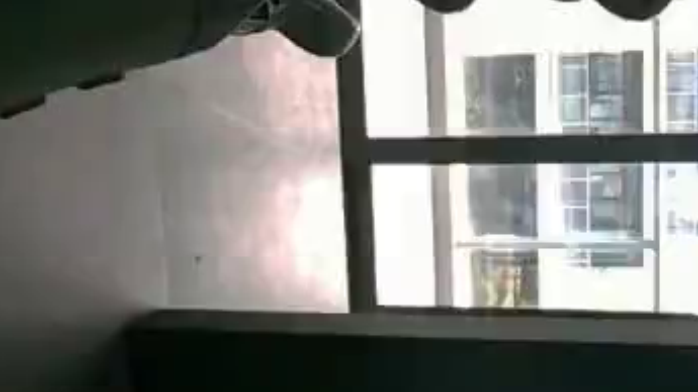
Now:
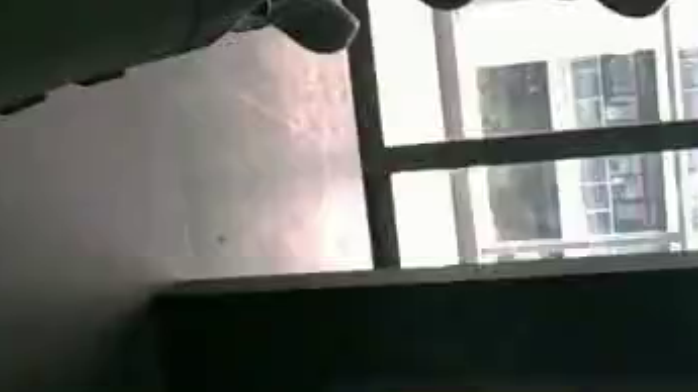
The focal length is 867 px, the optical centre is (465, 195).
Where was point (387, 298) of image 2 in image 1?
[363, 347]
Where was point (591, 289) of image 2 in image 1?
[565, 358]
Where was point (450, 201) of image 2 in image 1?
[429, 189]
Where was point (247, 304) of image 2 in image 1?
[220, 340]
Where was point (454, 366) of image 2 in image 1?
out of view
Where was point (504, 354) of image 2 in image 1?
out of view
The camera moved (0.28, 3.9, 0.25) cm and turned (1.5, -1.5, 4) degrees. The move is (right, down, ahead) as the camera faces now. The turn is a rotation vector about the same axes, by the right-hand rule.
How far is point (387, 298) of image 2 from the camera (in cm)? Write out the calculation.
Same point in image 1: (363, 347)
Lens distortion: small
With the camera's turn undone = (363, 347) rotated by (-1.5, 1.5, -4) degrees = (397, 376)
Shift in y = 376 - 298 = 78 px
Pixels from centre = 376 - 195 = 181 px
Depth = (focal length * move down - pixels from centre * move ahead) / shift = (867 * 3.9 - 181 * 0.25) / 78 = (3381.3 - 45.25) / 78 = 3336.05 / 78 = 42.8 cm
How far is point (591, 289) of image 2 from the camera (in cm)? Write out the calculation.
Same point in image 1: (565, 358)
Lens distortion: small
With the camera's turn undone = (565, 358) rotated by (-1.5, 1.5, -4) degrees = (601, 374)
Shift in y = 374 - 289 = 85 px
Pixels from centre = 374 - 195 = 179 px
Depth = (focal length * move down - pixels from centre * move ahead) / shift = (867 * 3.9 - 179 * 0.25) / 85 = (3381.3 - 44.75) / 85 = 3336.55 / 85 = 39.3 cm
